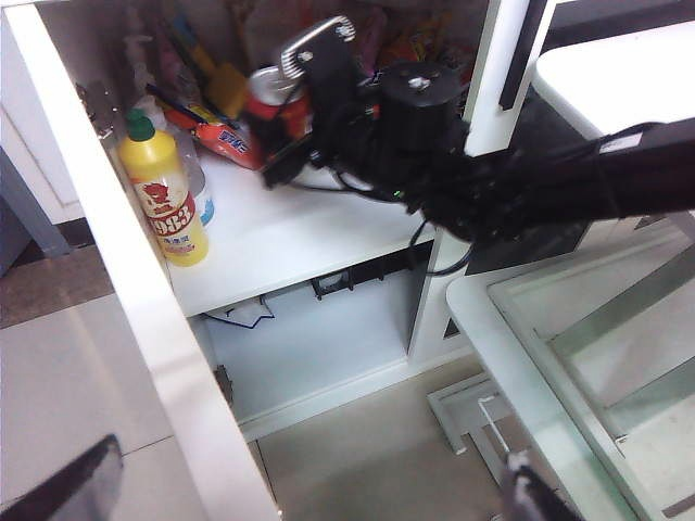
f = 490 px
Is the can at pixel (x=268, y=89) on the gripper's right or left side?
left

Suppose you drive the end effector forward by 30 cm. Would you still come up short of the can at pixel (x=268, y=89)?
yes

